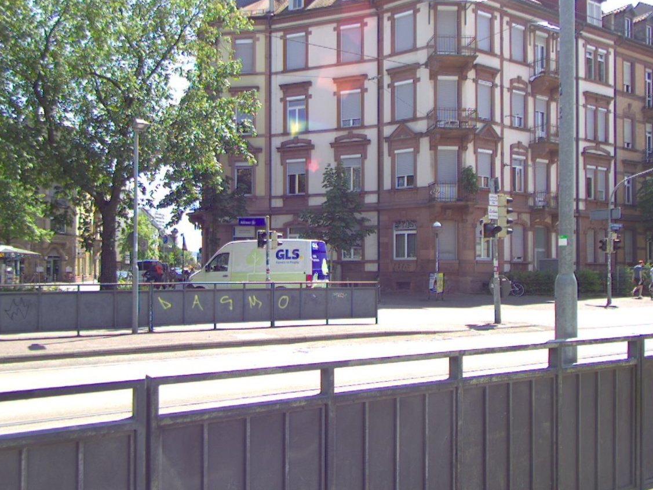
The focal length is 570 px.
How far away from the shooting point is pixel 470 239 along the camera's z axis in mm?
31122

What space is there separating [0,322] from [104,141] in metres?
11.1

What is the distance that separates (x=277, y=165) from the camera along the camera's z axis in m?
34.2

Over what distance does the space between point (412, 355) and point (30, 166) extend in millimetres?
15136

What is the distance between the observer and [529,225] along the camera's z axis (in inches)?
1346

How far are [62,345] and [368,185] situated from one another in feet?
82.1

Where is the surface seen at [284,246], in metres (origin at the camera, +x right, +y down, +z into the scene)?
(-1.59, 0.05, 21.44)

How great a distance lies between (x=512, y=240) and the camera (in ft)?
110

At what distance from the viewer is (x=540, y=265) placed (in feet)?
108

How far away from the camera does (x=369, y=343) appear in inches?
420

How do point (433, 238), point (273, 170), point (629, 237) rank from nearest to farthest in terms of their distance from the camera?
point (433, 238), point (273, 170), point (629, 237)

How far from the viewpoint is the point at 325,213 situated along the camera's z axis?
28528mm

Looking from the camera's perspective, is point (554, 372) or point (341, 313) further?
point (341, 313)

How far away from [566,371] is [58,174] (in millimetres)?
17359

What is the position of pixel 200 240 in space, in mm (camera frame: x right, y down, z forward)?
(-7996, -263, 35470)

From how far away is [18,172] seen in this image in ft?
56.5

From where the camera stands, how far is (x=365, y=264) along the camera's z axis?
3245 cm

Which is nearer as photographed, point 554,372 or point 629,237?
point 554,372

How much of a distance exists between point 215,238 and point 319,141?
27.2ft

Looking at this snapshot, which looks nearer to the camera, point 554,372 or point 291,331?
point 554,372

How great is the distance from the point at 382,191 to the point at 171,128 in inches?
593

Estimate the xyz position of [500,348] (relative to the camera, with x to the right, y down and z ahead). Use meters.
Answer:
(3.04, 1.76, 10.26)

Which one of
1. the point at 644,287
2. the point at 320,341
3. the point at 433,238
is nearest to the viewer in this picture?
the point at 320,341
